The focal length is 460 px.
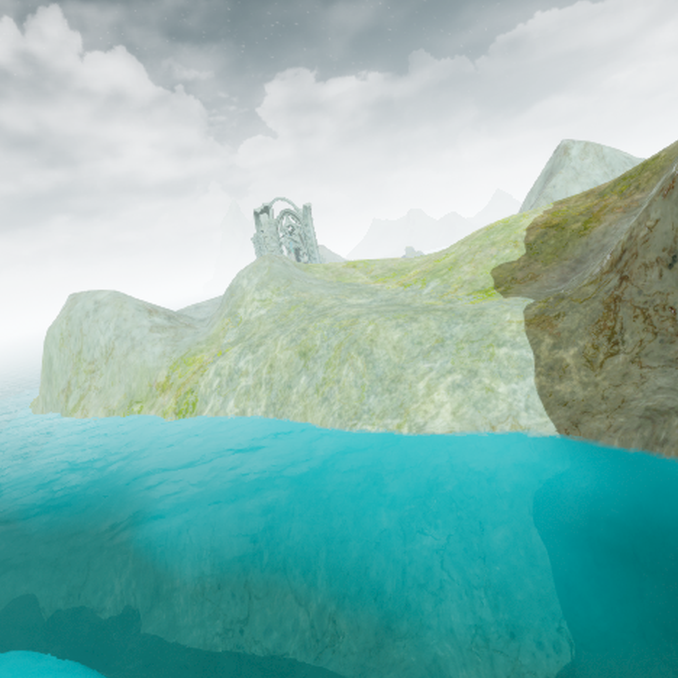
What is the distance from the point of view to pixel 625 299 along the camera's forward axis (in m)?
16.8

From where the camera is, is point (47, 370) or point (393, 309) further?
point (47, 370)

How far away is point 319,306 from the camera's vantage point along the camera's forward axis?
28.5 meters

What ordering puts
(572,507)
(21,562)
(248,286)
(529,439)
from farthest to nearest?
(248,286) > (21,562) > (529,439) > (572,507)

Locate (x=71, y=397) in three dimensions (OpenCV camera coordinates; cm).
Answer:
(-2004, 446, 3309)

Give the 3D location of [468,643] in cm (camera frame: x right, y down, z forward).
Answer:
(355, 844, 1241)

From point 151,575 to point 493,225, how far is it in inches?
1138

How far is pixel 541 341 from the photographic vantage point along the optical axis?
58.3 ft

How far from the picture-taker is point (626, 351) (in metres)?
15.8

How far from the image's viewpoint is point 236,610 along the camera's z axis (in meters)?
16.8

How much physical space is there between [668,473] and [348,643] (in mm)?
10380

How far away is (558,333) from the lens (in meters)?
17.5

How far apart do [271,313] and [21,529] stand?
19.8 m

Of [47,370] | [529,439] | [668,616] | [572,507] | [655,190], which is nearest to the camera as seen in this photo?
[668,616]

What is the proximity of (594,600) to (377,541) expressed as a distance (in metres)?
6.11

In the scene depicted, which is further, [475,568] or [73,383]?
[73,383]

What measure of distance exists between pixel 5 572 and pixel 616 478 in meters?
28.7

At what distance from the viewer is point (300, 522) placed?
17.0 m

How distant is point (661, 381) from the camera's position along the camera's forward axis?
14.3 metres

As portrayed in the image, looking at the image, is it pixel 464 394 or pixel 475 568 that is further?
pixel 464 394

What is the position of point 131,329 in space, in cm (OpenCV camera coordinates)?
(-1529, -59, 3309)

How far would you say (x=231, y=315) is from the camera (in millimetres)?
31558

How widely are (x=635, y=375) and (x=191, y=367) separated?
22600mm
